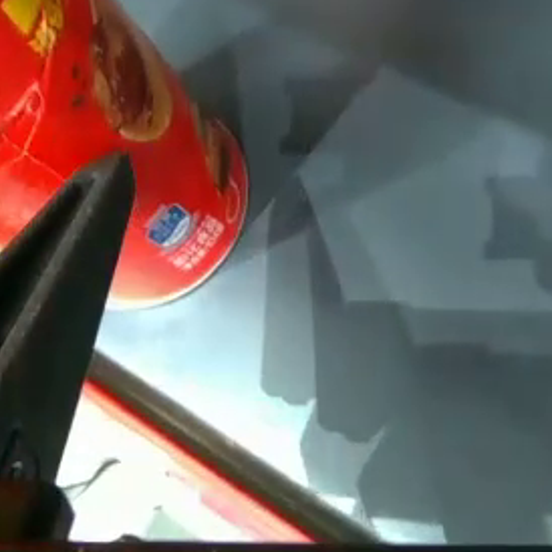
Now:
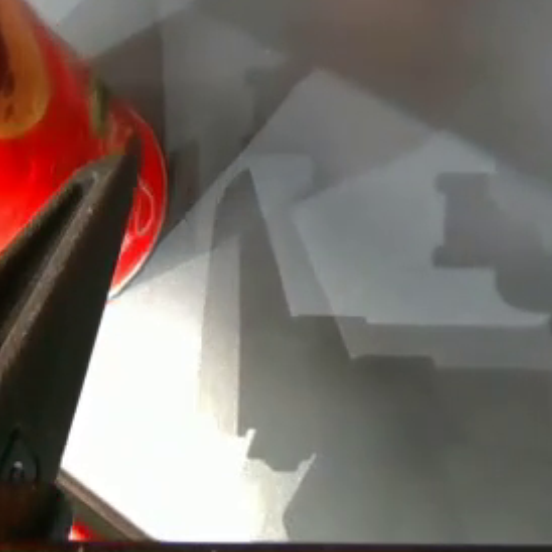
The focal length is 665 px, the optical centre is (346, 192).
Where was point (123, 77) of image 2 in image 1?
[208, 88]
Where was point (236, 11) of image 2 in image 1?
[297, 28]
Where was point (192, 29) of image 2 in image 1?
[260, 45]
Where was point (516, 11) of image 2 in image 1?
[542, 13]
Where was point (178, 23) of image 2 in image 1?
[247, 41]
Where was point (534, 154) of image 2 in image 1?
out of view
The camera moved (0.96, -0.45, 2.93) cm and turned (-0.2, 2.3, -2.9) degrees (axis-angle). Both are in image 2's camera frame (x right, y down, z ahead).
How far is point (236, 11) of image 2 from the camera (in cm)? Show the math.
Same point in image 1: (297, 28)
Lens distortion: small
Corrected for the turn = (297, 28) rotated by (0.2, -2.3, 2.9) degrees = (278, 22)
Disparity in x = 278 − 236 = 42 px
Pixels from centre = 278 − 346 = -68 px
Depth = (focal length × move right − pixels from centre × move ahead) / disparity = (665 × 0.96 − (-68) × 2.93) / 42 = (638.4 − (-199.24)) / 42 = 837.64 / 42 = 19.9 cm
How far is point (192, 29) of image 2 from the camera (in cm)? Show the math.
Same point in image 1: (260, 45)
Lens distortion: small
Corrected for the turn = (260, 45) rotated by (0.2, -2.3, 2.9) degrees = (240, 37)
Disparity in x = 240 − 192 = 48 px
Pixels from centre = 240 − 346 = -106 px
Depth = (focal length × move right − pixels from centre × move ahead) / disparity = (665 × 0.96 − (-106) × 2.93) / 48 = (638.4 − (-310.58)) / 48 = 948.98 / 48 = 19.8 cm
